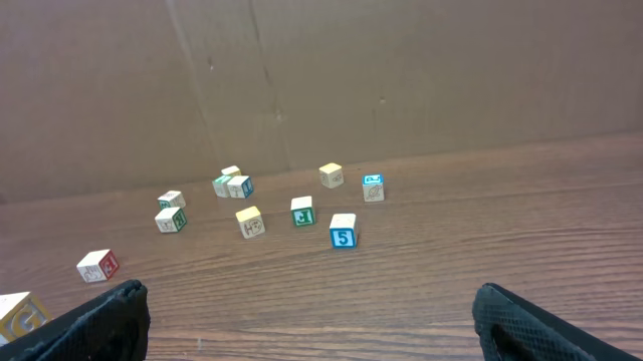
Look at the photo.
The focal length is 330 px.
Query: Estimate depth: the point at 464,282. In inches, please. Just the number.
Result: 12.6
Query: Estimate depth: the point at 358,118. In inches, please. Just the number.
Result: 23.3
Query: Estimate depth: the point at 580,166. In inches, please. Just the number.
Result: 18.6
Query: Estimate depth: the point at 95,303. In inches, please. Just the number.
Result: 3.0
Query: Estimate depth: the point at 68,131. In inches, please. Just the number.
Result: 27.2
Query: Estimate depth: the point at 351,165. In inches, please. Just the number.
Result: 24.5
